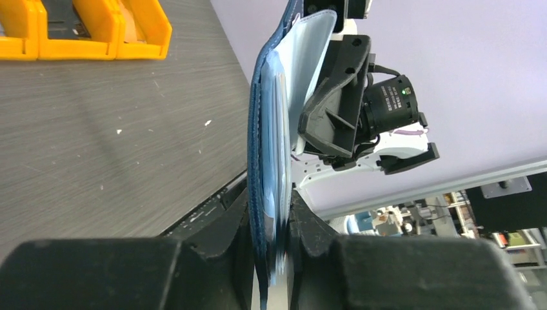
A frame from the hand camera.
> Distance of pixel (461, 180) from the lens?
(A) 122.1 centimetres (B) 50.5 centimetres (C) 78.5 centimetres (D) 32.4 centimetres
(C)
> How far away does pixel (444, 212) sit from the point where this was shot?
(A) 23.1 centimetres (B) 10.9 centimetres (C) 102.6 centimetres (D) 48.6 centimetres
(C)
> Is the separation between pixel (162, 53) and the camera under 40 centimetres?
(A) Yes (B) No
(B)
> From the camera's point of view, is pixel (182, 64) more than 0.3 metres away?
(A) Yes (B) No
(A)
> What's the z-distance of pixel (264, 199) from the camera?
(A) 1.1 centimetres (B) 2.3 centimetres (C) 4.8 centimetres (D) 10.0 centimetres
(D)
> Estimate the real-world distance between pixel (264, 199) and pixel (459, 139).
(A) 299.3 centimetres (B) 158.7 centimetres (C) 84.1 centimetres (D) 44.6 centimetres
(C)
